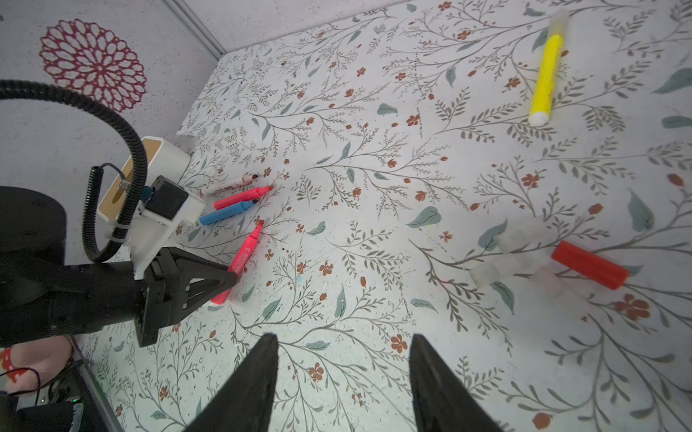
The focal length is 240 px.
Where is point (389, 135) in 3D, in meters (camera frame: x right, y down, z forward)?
(0.059, -0.090, 0.312)

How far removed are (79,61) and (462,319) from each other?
83.3 centimetres

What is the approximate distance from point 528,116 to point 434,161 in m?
0.10

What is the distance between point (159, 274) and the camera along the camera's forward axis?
23.6cm

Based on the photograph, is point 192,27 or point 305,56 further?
point 192,27

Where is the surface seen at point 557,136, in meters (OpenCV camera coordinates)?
(0.198, -0.063, 0.223)

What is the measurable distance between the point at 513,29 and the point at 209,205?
505 mm

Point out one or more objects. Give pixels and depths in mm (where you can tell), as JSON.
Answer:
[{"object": "clear caps", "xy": [487, 274]}, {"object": "yellow pen", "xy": [546, 78], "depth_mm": 235}, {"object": "white-barrelled pen", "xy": [228, 184], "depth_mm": 407}, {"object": "red cap", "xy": [589, 265], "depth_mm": 171}]

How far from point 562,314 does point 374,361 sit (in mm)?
151

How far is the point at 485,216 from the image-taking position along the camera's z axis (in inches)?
8.86

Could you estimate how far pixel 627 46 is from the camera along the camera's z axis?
0.741 feet

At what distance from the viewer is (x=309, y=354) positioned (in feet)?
0.82

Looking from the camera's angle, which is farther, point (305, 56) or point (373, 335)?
point (305, 56)

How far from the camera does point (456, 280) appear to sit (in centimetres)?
21.6

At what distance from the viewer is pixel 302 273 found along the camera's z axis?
0.29m

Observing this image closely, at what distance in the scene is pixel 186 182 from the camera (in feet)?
1.65

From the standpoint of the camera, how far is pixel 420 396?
0.269 ft

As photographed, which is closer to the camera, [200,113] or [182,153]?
[182,153]
